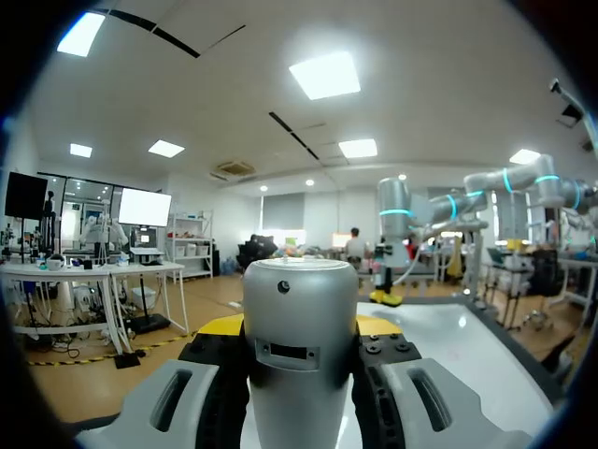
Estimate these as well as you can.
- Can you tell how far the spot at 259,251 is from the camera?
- It's about 5.76 m away.
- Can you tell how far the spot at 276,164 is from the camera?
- It's about 4.07 m away.
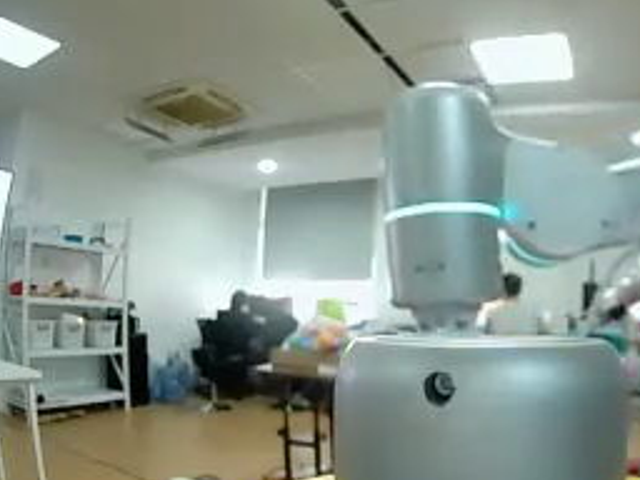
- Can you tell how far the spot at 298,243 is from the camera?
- It's about 5.85 m away.
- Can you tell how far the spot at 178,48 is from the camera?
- It's about 3.33 m away.
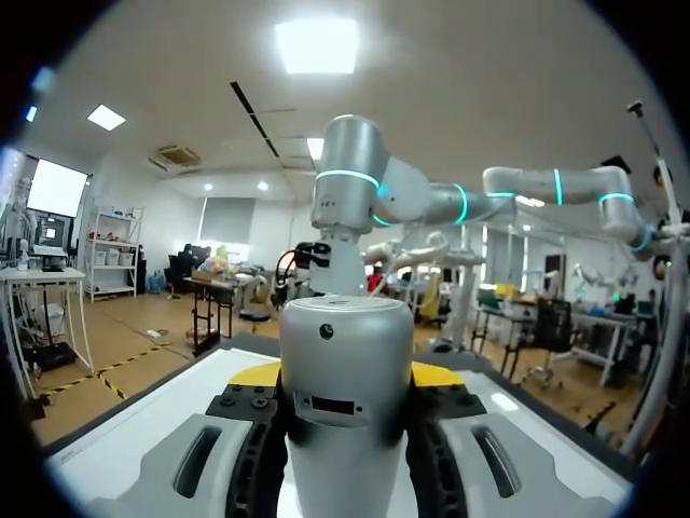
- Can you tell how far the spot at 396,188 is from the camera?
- It's about 0.37 m away.
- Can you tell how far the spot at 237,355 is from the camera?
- It's about 0.42 m away.
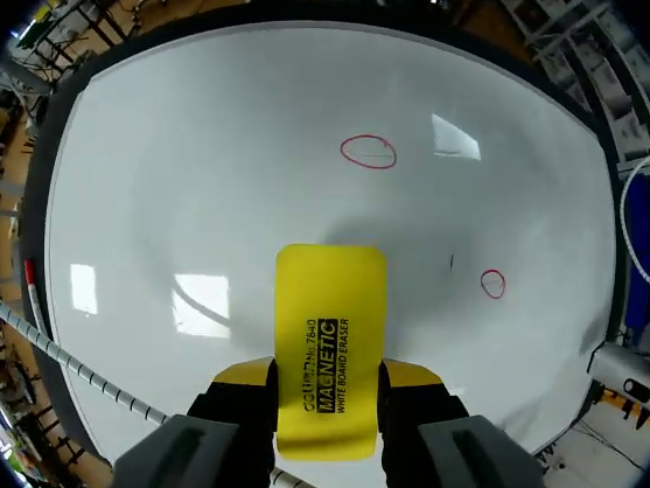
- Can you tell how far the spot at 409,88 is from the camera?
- It's about 0.18 m away.
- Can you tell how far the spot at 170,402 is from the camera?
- It's about 0.16 m away.
